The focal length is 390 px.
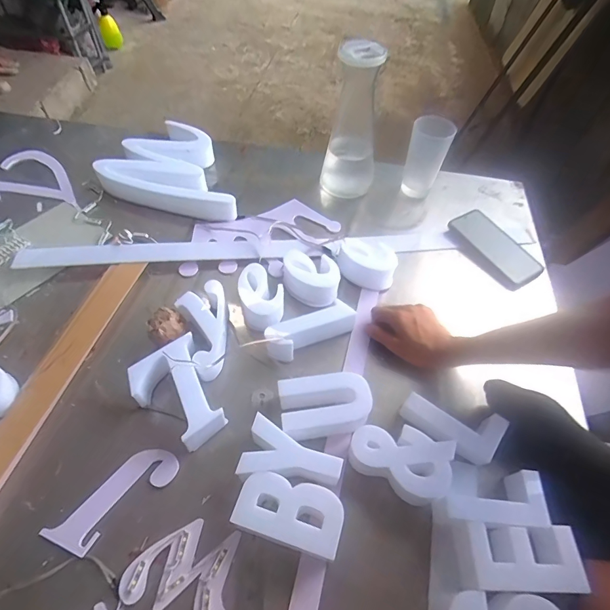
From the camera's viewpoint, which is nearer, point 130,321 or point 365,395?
point 365,395

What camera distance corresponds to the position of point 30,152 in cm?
82.3

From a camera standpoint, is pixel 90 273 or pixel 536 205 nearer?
pixel 90 273

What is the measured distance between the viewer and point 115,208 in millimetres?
735

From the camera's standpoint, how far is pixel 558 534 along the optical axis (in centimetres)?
40.2

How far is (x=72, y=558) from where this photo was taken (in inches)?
15.92

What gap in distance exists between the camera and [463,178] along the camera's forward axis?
84.7 cm

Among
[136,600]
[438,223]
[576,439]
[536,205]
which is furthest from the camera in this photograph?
[536,205]

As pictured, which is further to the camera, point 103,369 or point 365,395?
point 103,369

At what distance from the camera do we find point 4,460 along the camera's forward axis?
46.2cm

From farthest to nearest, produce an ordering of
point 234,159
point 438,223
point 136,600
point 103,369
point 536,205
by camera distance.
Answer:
point 536,205 > point 234,159 > point 438,223 > point 103,369 > point 136,600

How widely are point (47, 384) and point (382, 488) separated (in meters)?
0.445

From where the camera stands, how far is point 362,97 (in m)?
0.696

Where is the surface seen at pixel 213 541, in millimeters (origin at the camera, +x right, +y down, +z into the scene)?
(-98, 253, 420)

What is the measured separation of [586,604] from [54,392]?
633 millimetres

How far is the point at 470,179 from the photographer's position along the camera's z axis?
832mm

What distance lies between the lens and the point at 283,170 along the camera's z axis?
844 mm

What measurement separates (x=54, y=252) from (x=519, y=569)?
2.465 ft

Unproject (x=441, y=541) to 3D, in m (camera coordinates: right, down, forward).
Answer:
(0.148, 0.257, 0.425)

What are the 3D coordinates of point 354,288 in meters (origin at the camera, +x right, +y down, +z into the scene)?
(0.081, -0.026, 0.644)

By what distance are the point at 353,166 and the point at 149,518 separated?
650mm

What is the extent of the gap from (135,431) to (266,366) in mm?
182

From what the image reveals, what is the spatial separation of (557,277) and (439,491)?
1241 millimetres
